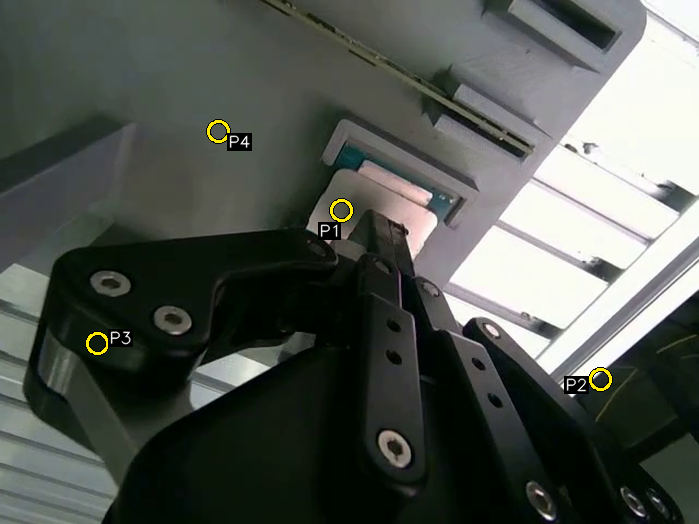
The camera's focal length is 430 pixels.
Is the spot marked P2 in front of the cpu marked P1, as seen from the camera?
No.
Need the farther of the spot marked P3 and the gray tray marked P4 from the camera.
The gray tray marked P4.
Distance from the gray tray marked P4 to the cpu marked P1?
5.5 centimetres.
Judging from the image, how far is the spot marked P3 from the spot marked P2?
156.9 centimetres.
